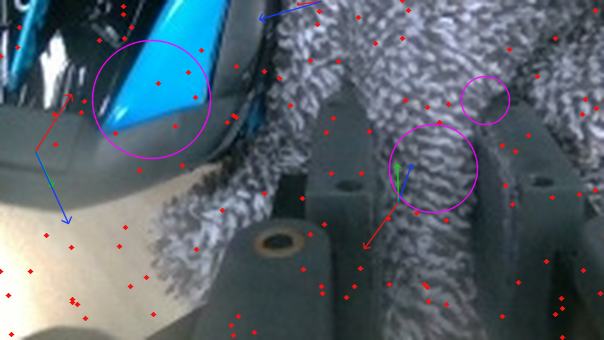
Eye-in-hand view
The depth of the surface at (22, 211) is 12.8 centimeters.
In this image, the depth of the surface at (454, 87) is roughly 7.5 centimeters.
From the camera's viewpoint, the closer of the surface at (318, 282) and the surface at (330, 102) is the surface at (318, 282).
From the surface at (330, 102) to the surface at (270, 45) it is 1.3 centimeters.
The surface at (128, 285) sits 12.3 centimeters from the camera.
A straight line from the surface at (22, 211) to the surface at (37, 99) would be 3.7 centimeters long.
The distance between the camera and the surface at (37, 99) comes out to 9.9 centimeters.
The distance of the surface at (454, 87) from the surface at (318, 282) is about 3.1 centimeters.
